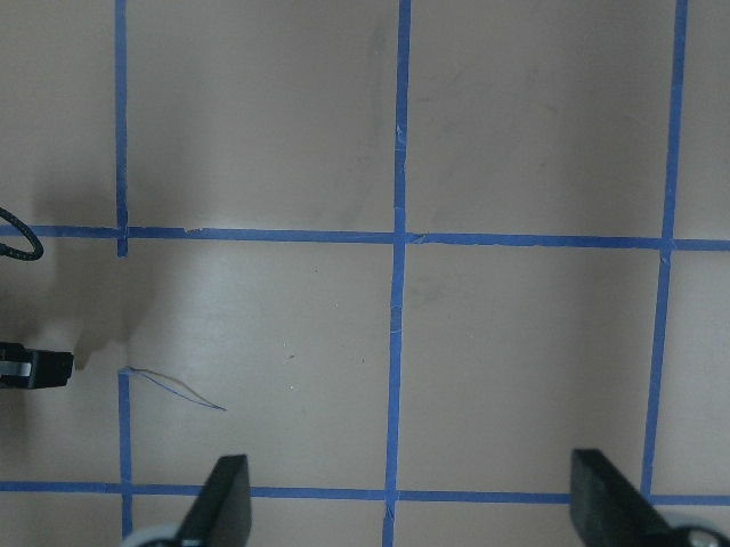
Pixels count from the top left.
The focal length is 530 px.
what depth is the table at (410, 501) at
19.5 in
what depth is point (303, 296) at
18.8 in
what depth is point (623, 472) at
19.4 in
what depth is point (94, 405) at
19.1 in
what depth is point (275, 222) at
18.5 in
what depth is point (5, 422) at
19.2 in
